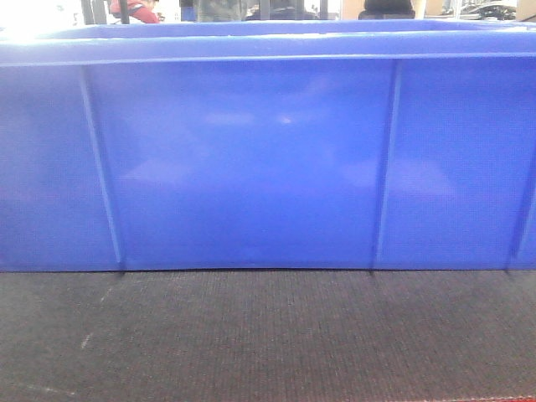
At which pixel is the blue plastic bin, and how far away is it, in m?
(332, 144), 0.274 m
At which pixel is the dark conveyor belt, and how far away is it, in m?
(201, 333), 0.262 m
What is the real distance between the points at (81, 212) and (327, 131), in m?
0.188
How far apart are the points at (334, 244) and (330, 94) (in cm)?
11.0
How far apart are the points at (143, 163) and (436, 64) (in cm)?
20.1
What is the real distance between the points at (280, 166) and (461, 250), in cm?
15.2
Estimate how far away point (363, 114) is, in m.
0.267
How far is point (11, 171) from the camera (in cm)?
29.2
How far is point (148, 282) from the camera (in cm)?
31.4
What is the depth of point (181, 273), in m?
0.322
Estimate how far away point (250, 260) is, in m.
0.319
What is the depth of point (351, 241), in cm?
30.6
